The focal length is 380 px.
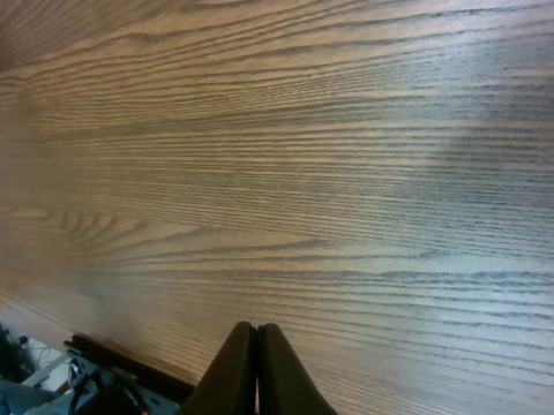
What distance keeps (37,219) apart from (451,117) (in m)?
0.486

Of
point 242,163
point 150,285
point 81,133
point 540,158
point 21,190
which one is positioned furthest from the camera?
point 21,190

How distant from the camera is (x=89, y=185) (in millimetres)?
377

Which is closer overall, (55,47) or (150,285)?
(55,47)

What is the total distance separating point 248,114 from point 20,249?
47.0 centimetres

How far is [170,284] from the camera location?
0.368m

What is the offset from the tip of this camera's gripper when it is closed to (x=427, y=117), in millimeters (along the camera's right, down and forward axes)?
(84, -82, 105)

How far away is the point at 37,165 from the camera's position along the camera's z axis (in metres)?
0.416

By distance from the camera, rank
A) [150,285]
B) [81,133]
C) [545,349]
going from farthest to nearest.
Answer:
[150,285]
[81,133]
[545,349]

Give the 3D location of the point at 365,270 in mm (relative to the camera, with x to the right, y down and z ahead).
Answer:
(58, 42, 252)

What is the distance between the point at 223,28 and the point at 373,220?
0.509 ft

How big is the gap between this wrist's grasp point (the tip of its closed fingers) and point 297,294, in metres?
0.198

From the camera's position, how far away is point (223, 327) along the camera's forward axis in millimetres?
350

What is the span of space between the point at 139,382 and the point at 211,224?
0.833 ft

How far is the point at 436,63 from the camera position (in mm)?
189

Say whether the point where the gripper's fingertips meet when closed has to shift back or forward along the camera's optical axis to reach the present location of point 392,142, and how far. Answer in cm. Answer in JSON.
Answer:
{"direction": "forward", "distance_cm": 11.8}

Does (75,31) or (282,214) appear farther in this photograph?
(75,31)

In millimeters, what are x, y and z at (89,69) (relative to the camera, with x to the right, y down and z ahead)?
(-163, -120, 314)

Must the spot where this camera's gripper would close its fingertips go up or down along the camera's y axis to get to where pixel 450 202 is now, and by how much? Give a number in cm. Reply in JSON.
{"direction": "up", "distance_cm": 3.7}

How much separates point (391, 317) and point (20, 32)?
0.416 meters

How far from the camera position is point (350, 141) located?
0.737 ft

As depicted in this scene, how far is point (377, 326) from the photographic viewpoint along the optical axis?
0.864 feet

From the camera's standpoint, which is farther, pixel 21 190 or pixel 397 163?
pixel 21 190

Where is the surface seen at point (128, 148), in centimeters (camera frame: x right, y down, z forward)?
(-13.2, -5.3, 32.5)

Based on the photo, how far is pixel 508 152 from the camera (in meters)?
0.188

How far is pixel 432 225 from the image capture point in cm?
21.9

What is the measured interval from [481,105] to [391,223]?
0.261 feet
